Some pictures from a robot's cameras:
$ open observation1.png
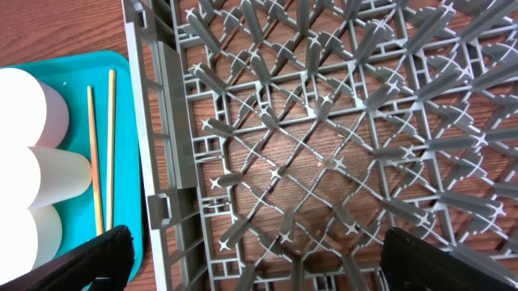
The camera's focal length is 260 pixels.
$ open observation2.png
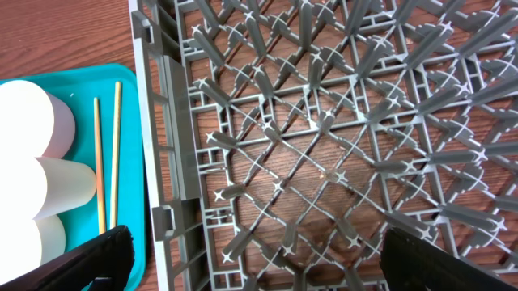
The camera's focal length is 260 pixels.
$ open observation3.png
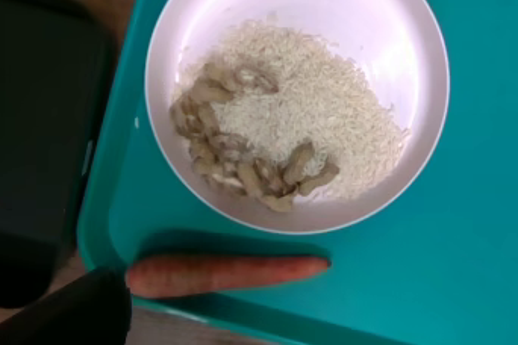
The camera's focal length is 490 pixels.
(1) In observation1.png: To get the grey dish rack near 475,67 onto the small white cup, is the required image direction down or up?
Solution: Down
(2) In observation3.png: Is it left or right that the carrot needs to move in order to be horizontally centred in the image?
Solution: Right
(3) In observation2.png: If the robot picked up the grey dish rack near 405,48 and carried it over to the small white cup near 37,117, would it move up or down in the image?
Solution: Down
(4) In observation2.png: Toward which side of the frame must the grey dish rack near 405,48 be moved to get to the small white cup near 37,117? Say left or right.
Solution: Left
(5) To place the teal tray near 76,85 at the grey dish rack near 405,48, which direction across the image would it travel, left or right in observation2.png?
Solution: Right
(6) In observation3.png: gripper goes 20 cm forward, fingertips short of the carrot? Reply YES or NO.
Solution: NO
